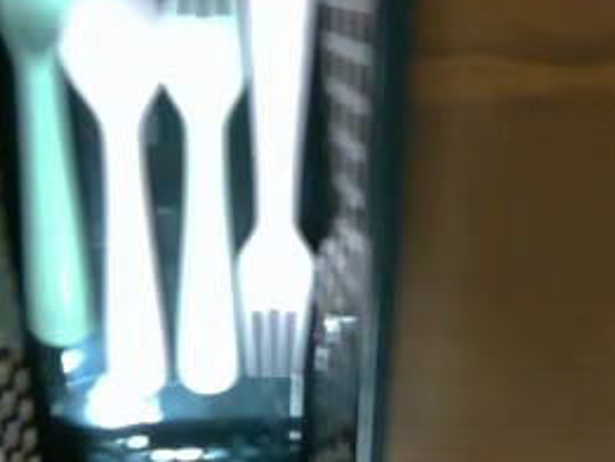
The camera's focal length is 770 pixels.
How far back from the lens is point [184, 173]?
0.258 metres

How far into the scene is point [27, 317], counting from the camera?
0.263 metres

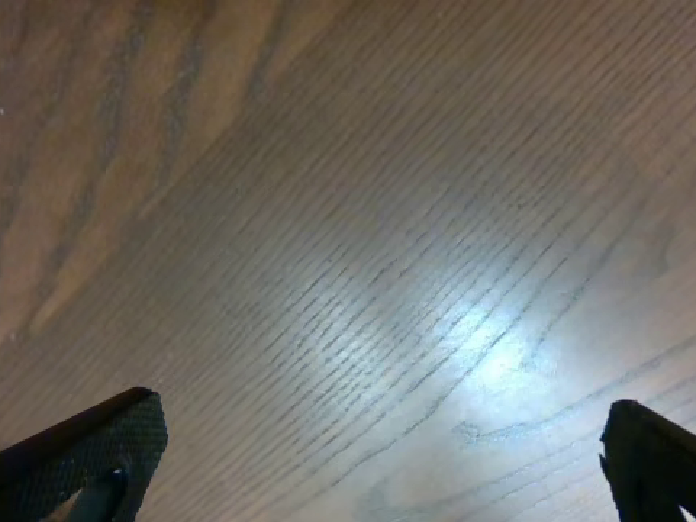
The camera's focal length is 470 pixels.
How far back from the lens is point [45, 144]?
0.187 metres

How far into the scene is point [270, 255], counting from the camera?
0.205 metres

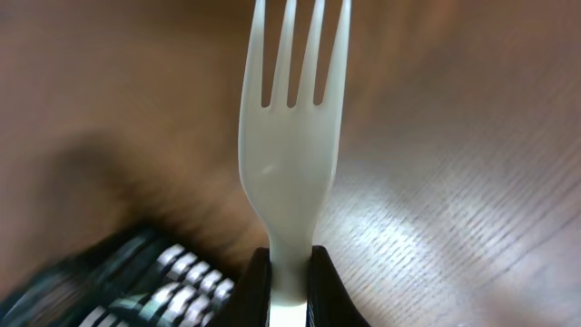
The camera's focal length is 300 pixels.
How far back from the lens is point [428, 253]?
0.226 metres

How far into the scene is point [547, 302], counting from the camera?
0.229 metres

